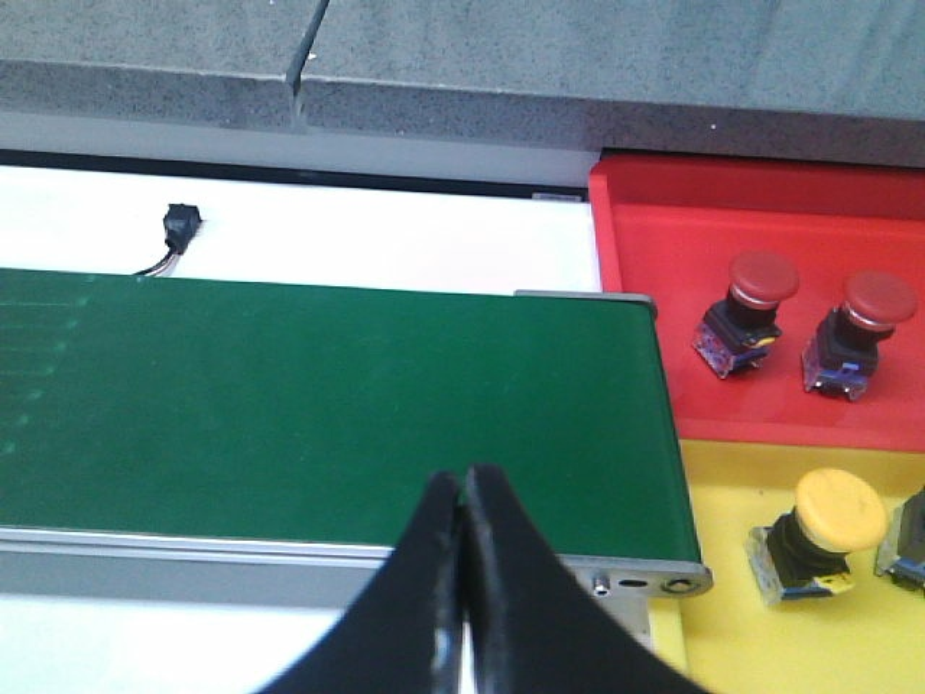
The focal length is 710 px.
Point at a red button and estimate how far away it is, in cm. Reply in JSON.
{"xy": [882, 297], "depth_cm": 39.3}
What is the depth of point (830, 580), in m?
0.33
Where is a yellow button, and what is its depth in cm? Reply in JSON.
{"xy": [840, 509], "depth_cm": 30.7}
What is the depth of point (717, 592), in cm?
35.9
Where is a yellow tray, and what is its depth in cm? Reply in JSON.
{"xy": [859, 639], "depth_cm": 34.6}
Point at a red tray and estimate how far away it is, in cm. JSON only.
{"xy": [672, 216], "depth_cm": 55.1}
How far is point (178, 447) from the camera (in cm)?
32.2
